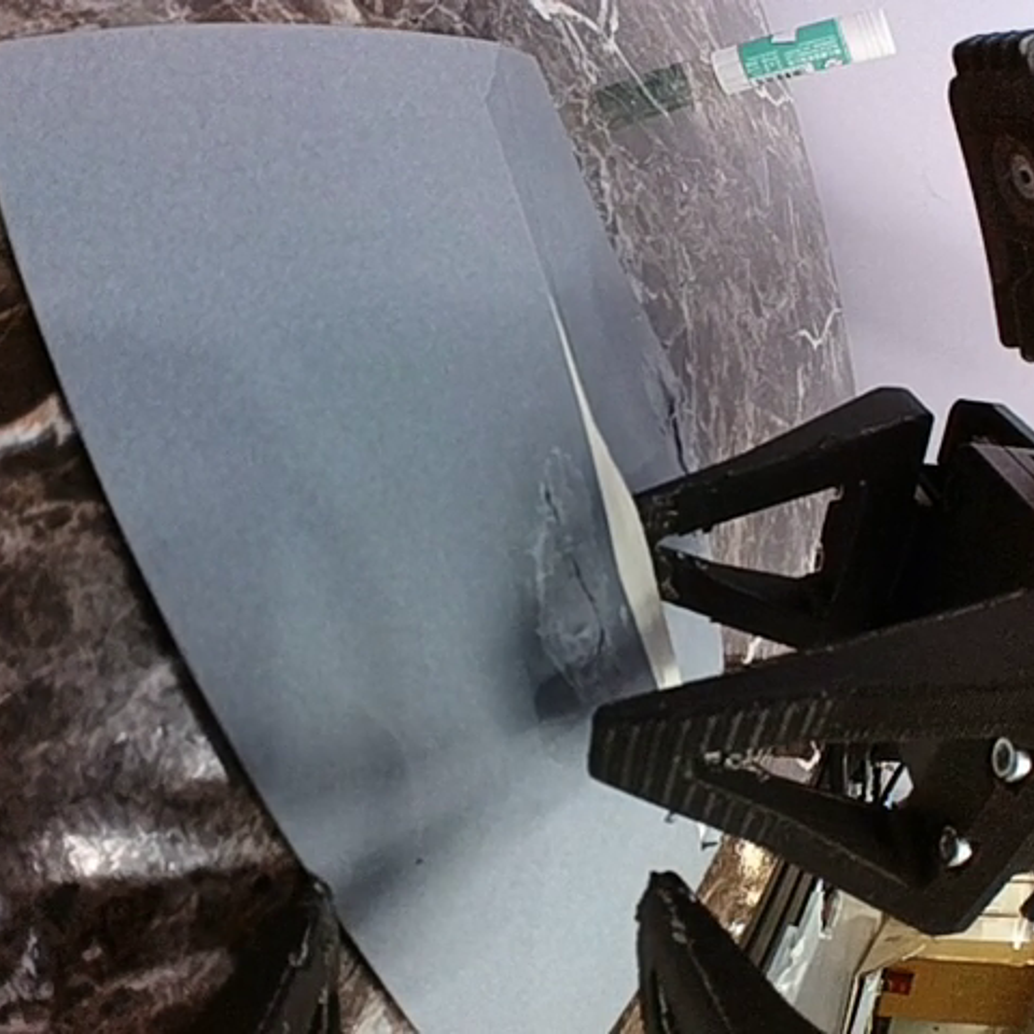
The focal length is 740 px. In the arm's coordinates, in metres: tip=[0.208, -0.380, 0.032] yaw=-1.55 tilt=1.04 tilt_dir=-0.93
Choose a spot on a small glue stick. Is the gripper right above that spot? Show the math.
Small glue stick: at (854, 37)
Spot straight below the gripper: (394, 883)
Error right in the image ≈ 0.211 m
Error up in the image ≈ 0.285 m
Image right, in the arm's axes = (cos(yaw), sin(yaw)) = (cos(-1.55), sin(-1.55)) = (0.021, -1.000)
Image up, in the arm's axes = (-sin(yaw), cos(yaw)) = (1.000, 0.021)
Move = error right × image right + error up × image up = 0.211 × (0.021, -1.000) + 0.285 × (1.000, 0.021) = (0.289, -0.205) m
Goal = tip + move = (0.208, -0.380) + (0.289, -0.205) = (0.497, -0.585) m
Length of the move = √(0.289² + (-0.205)²) = 0.354 m
Lined up (within 0.02 m)? 0.354 ≥ 0.02, so no
